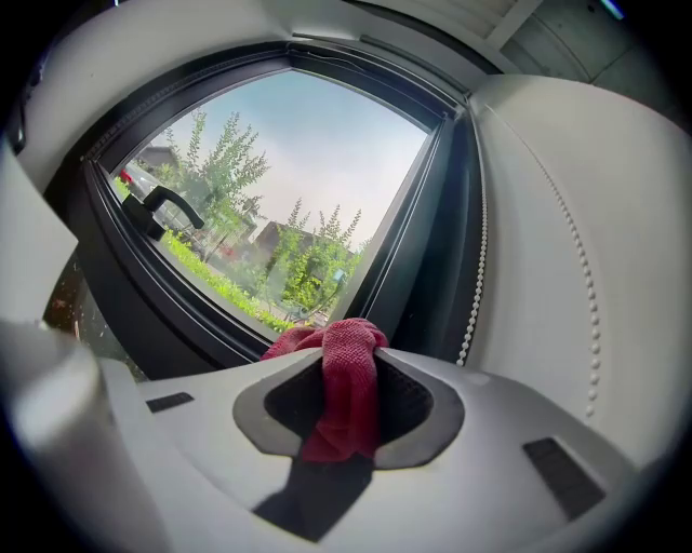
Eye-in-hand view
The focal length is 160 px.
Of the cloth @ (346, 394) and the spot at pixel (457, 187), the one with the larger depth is the spot at pixel (457, 187).
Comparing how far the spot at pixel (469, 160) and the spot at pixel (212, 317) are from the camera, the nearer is the spot at pixel (212, 317).
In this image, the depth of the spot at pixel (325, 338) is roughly 9.3 cm.
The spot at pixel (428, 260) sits 15.5 cm from the camera.
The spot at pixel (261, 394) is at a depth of 4.9 cm.
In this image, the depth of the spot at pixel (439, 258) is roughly 15.0 cm.
